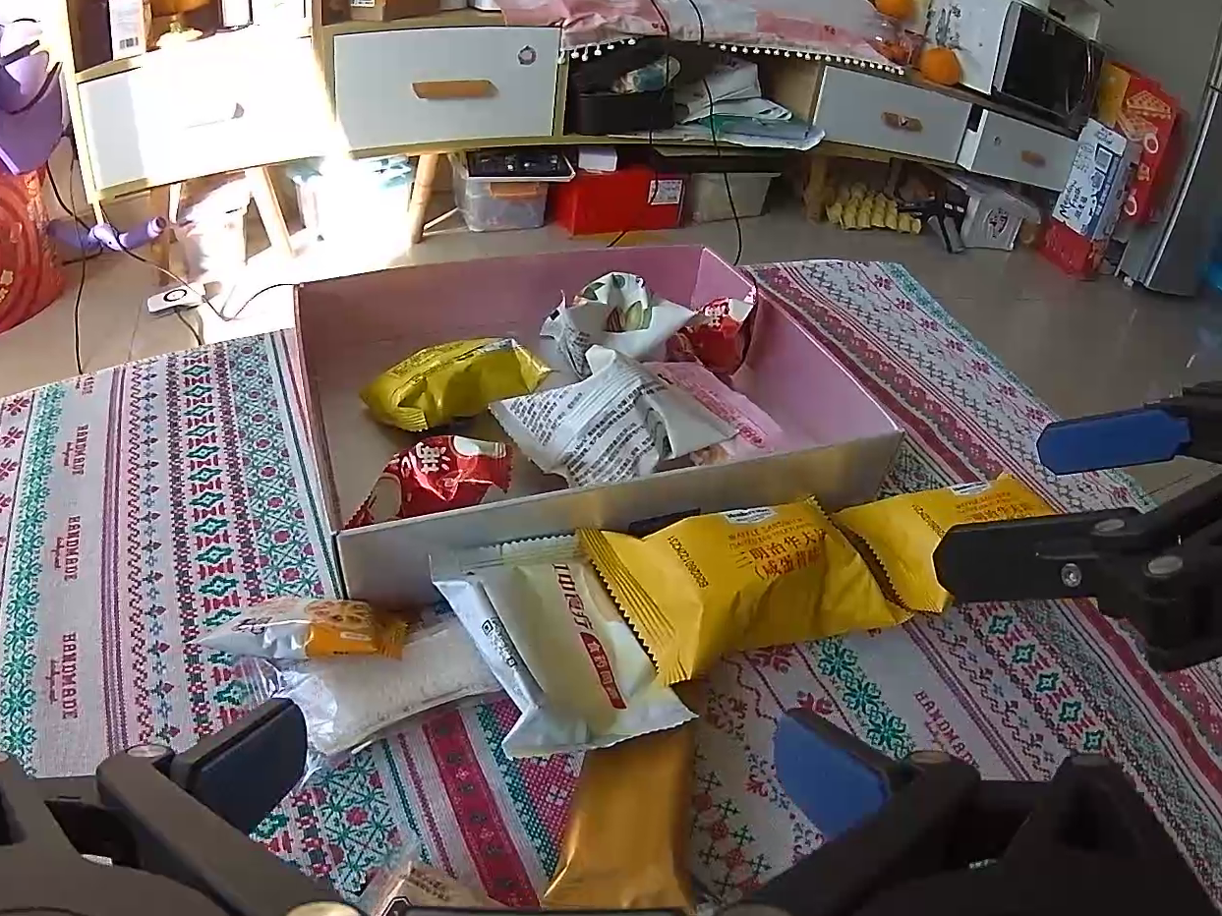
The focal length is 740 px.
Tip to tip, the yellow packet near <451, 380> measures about 0.08 m.
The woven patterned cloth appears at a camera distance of 0.27 m.
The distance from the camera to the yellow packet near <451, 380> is 0.32 m.
